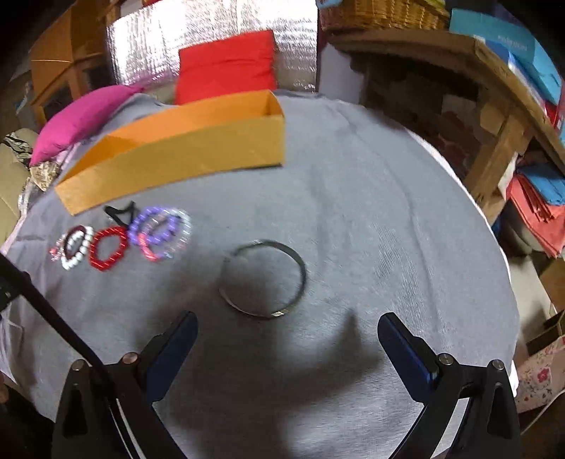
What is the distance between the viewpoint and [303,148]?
28.2 cm

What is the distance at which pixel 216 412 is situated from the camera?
0.322ft

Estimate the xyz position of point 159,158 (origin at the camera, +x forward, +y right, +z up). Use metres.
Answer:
(0.206, -0.147, 0.106)

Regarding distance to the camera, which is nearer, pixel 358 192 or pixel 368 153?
pixel 358 192

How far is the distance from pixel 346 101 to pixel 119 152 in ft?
3.26

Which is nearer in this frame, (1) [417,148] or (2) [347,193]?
(2) [347,193]

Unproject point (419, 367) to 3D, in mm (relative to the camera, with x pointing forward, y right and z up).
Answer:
(61, 50, -44)

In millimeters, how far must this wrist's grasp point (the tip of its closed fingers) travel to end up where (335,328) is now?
36

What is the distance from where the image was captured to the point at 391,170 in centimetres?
25.2

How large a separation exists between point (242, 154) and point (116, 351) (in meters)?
0.23

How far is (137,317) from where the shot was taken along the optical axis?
13.2 centimetres

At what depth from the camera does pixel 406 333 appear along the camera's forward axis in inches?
3.18

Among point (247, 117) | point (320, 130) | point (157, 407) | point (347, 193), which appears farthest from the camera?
point (247, 117)

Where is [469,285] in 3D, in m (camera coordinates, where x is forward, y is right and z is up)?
(0.151, 0.177, -0.035)

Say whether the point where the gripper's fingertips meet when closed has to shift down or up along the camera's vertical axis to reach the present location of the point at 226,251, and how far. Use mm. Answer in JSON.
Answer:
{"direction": "up", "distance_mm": 34}

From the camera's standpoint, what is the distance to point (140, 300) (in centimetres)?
14.1

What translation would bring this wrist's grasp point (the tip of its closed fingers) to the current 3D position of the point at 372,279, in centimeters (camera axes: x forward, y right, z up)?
(2.7, 6.5, 1.3)

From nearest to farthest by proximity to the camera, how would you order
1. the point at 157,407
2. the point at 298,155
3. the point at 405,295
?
the point at 157,407 → the point at 405,295 → the point at 298,155

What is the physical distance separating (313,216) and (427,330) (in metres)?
0.14

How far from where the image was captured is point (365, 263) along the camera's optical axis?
16.5cm

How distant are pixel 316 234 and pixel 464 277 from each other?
0.506 feet

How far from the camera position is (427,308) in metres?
0.14

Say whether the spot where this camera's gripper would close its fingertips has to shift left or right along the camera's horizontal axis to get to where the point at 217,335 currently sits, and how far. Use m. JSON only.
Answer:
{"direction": "left", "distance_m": 0.046}

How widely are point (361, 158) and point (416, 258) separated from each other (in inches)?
6.58

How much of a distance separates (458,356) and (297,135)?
35.0 cm

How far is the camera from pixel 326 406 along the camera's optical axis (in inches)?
4.03

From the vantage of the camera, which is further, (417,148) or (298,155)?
(417,148)
